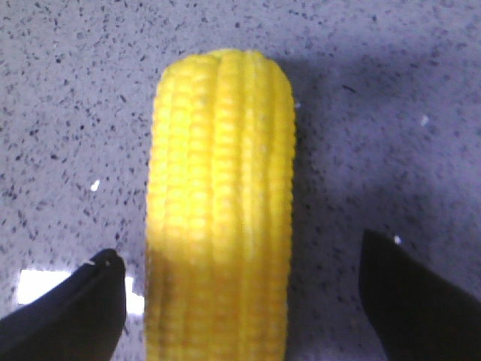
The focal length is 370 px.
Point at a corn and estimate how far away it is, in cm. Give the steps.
Pixel: (219, 195)
Edges: (147, 203), (290, 209)
Size in pixels = sqrt((290 - 147)^2 + (209 - 203)^2) = 143 px
Actual size ≈ 4.8 cm
Depth = focal length * actual size / size in pixels = 370 * 4.8 / 143 = 12.4 cm
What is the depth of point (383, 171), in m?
0.159
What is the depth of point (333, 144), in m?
0.160
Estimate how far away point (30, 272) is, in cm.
15.7
